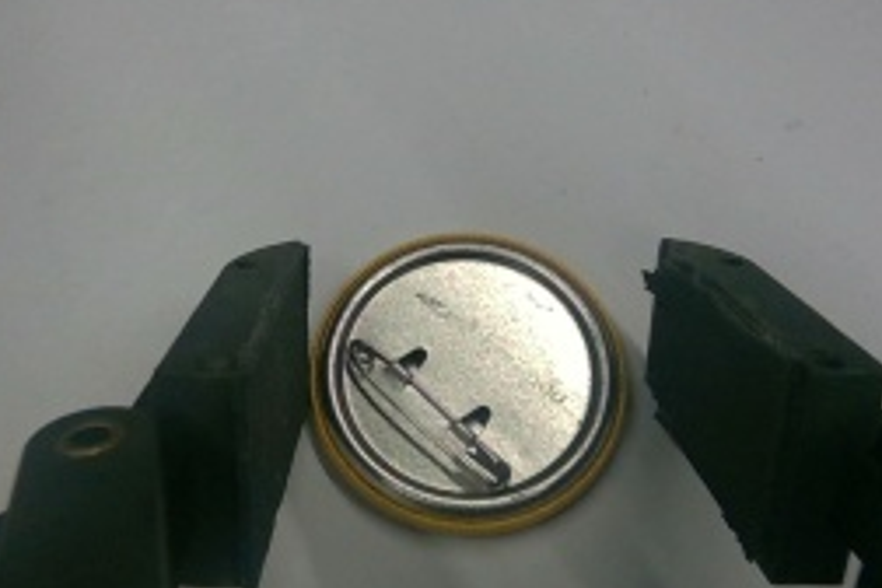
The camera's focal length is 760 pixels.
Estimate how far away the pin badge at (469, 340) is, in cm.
11.0
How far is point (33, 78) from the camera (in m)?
0.140
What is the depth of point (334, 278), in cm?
11.7
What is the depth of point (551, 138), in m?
0.131
